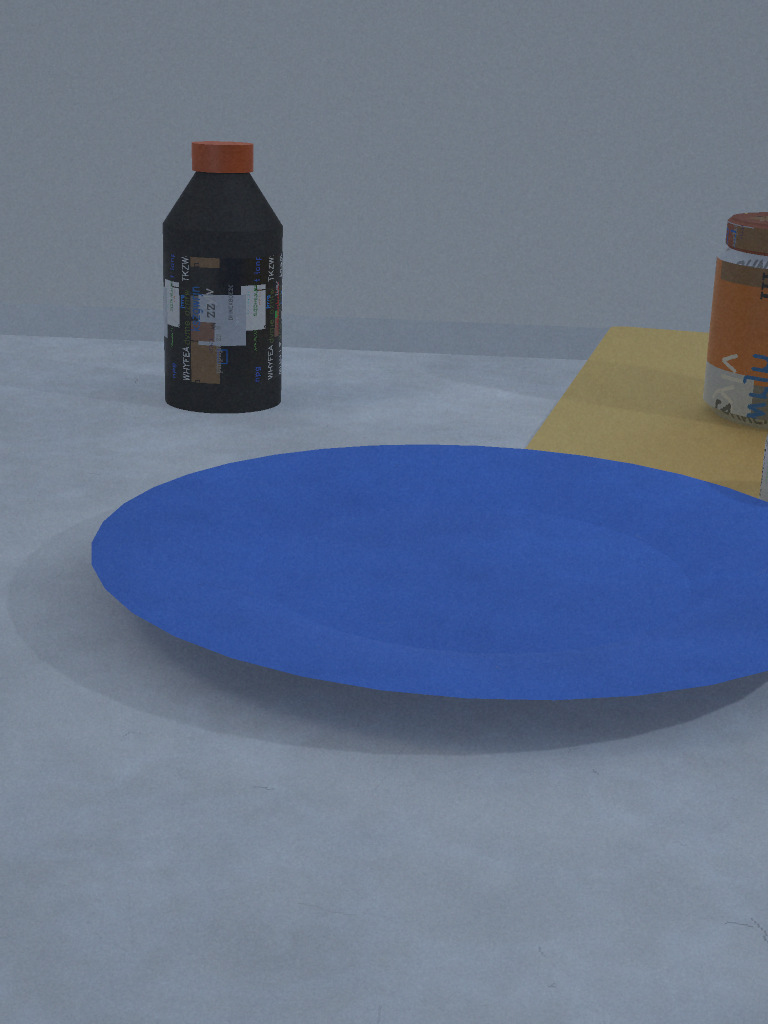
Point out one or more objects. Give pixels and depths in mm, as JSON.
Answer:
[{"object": "bottle", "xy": [222, 288], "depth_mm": 698}]

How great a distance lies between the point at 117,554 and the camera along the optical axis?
469 millimetres

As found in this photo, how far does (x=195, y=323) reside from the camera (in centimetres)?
70.5

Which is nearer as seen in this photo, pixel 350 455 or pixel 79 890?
pixel 79 890

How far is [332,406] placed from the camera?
738 millimetres

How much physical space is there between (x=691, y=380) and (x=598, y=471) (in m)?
0.258

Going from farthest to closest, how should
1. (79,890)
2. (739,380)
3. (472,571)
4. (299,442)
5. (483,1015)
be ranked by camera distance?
1. (739,380)
2. (299,442)
3. (472,571)
4. (79,890)
5. (483,1015)

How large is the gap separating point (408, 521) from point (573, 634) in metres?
0.118

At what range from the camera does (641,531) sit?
0.535 meters

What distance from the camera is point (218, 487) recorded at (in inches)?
21.57

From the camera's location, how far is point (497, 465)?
0.592 m

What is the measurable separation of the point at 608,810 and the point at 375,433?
36.2 centimetres

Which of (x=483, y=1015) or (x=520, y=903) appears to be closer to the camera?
(x=483, y=1015)

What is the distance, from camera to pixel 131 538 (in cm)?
48.6

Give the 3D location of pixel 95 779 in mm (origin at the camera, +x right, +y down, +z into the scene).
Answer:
(-70, 65, 355)

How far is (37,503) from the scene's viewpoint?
1.860 ft

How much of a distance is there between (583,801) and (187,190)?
442 mm

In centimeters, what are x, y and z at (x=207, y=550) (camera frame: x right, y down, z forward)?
(-5.9, 1.3, 48.8)
